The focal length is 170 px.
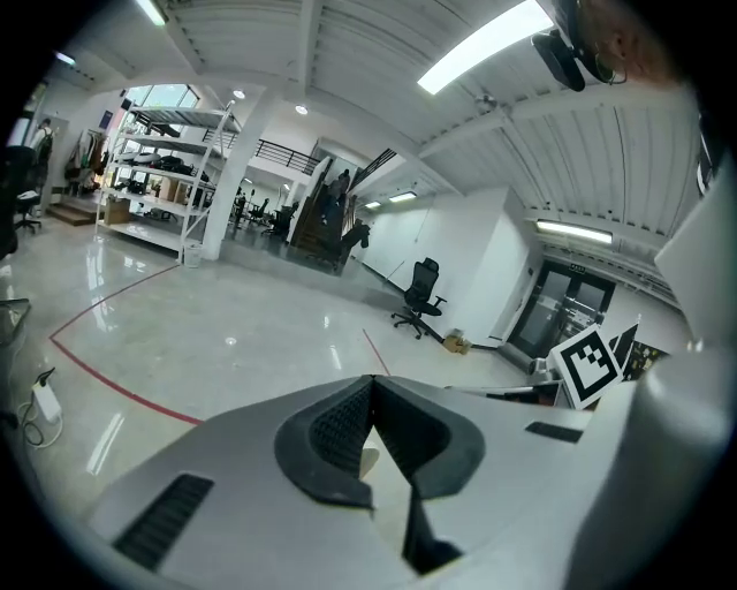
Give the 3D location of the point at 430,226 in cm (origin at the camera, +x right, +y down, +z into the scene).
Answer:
(132.4, -147.8, 353.0)

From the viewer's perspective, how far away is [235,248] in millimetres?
2115

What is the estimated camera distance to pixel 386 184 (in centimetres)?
398.1

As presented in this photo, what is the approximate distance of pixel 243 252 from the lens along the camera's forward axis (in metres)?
2.175

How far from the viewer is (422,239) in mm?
3698

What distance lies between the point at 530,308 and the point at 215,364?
17.875ft

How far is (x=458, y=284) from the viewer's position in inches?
102.68

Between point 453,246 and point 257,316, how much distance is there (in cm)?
308.5

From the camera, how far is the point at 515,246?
2508mm

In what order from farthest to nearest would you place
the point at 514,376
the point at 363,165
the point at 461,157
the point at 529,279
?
the point at 363,165, the point at 529,279, the point at 514,376, the point at 461,157

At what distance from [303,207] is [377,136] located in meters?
2.332

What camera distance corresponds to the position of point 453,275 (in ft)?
8.993

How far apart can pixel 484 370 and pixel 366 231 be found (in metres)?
3.116

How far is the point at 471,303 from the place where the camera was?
8.403 feet

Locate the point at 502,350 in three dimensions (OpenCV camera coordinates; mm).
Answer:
(3206, 1367, 3471)

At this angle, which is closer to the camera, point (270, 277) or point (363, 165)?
point (270, 277)

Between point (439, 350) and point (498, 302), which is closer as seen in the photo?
point (439, 350)

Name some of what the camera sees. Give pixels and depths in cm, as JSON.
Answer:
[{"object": "black office chair", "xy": [422, 296], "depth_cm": 274.3}, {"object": "glossy grey floor", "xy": [230, 334], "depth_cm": 102.0}]
